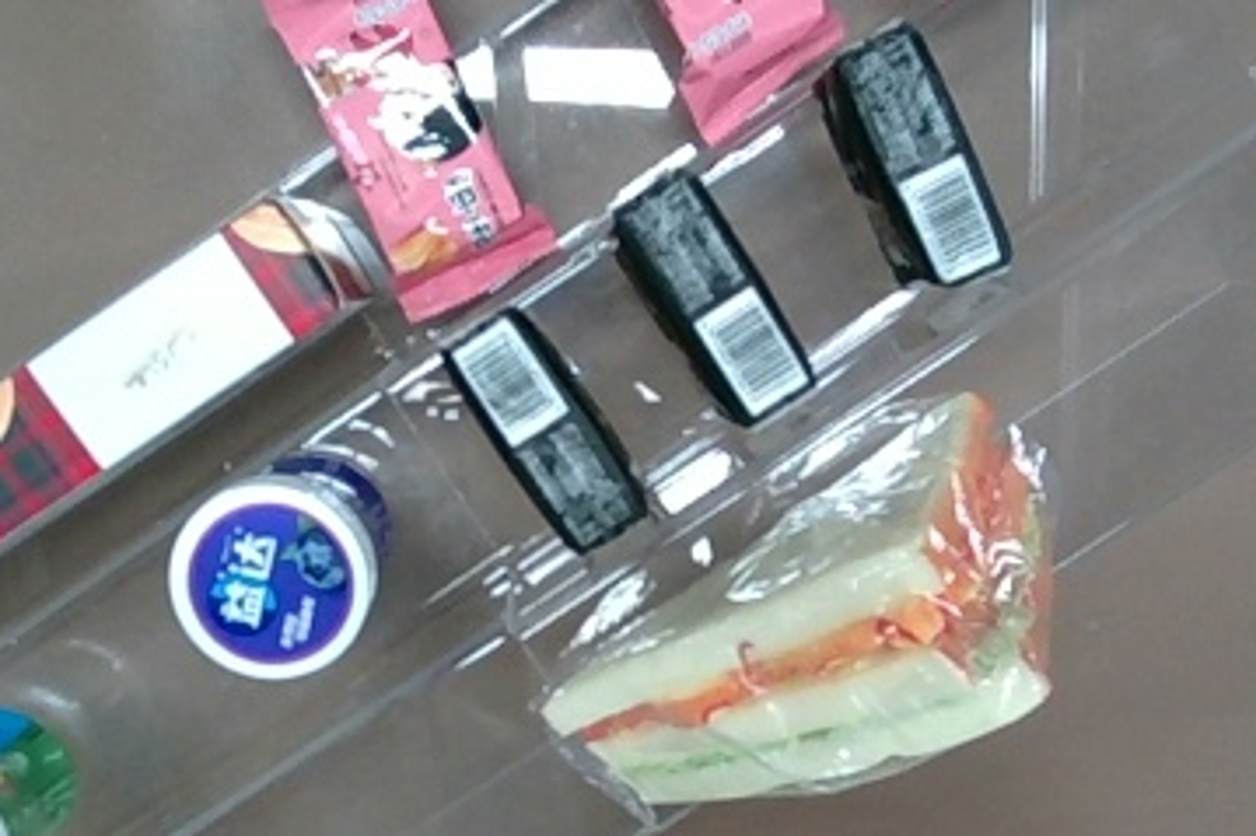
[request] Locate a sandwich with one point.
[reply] (820, 634)
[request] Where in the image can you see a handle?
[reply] Not in view.
